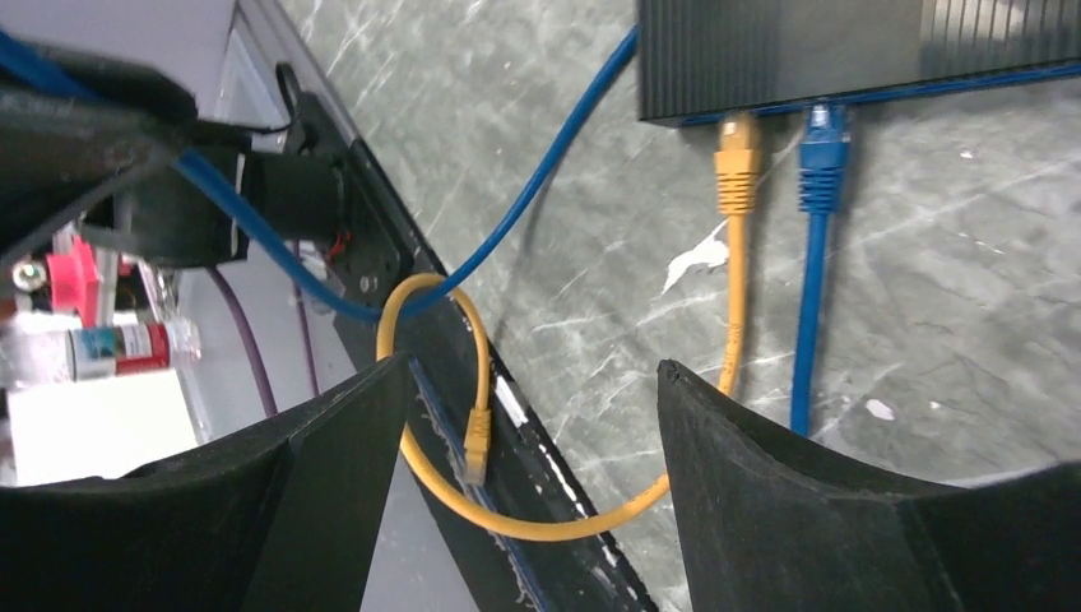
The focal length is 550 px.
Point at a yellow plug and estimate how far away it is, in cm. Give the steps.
Pixel: (478, 427)
Edge pixels: (474, 485), (479, 407)
Size in pixels = √((479 − 474)² + (485 − 407)²) = 78 px
Actual size ≈ 4.7 cm
Distance from the camera = focal length × actual size / size in pixels = 550 × 4.7 / 78 = 33.1 cm
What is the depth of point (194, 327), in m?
0.716
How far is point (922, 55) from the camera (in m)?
0.146
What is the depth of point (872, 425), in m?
0.181
